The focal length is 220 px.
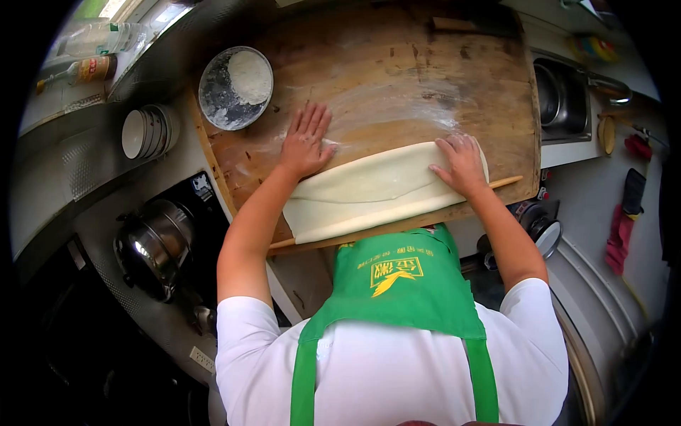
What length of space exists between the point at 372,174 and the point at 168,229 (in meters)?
0.624

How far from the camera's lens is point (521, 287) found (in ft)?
0.761

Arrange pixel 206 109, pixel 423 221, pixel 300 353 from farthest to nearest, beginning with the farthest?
1. pixel 423 221
2. pixel 206 109
3. pixel 300 353

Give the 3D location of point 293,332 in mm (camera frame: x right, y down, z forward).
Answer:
(-69, 166, 261)

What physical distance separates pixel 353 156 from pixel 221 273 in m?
0.384

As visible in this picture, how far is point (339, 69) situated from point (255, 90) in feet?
0.631

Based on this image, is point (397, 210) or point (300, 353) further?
point (397, 210)

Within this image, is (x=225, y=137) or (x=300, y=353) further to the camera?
(x=225, y=137)

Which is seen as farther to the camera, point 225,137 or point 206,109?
point 225,137

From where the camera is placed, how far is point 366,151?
50.3cm

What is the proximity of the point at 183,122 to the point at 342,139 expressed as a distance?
0.514m

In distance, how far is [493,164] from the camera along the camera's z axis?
1.633ft

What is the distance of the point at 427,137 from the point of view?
18.54 inches

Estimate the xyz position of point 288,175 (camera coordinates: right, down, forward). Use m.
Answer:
(-0.119, -0.076, 0.460)

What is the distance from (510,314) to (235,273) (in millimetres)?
410

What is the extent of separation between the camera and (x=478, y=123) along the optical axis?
44.7cm

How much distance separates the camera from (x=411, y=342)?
188 millimetres

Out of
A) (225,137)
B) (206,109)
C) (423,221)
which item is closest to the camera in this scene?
(206,109)

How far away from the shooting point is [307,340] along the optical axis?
9.13 inches

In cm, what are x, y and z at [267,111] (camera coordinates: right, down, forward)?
(-18.1, -23.6, 46.0)

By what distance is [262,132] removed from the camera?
48.8 cm

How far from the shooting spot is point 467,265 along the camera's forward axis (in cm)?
135.0

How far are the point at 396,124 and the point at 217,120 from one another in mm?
415
